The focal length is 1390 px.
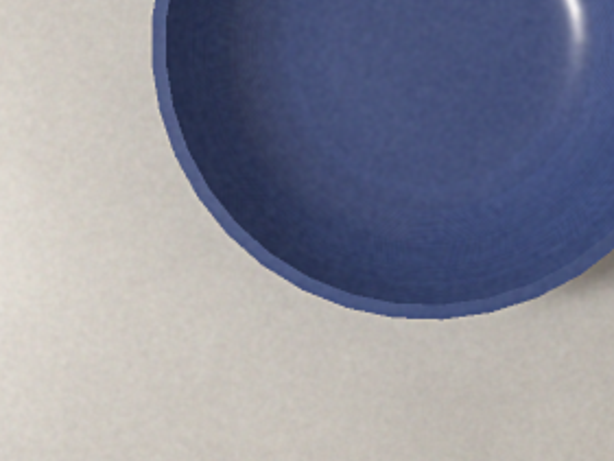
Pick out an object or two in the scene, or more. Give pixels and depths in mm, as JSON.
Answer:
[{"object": "bowl", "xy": [431, 38], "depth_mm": 302}]

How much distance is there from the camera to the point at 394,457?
313 mm

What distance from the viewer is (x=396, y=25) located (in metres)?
0.303

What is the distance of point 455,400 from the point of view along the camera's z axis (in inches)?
12.23

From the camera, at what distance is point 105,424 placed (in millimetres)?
322

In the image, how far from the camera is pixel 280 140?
0.303 metres
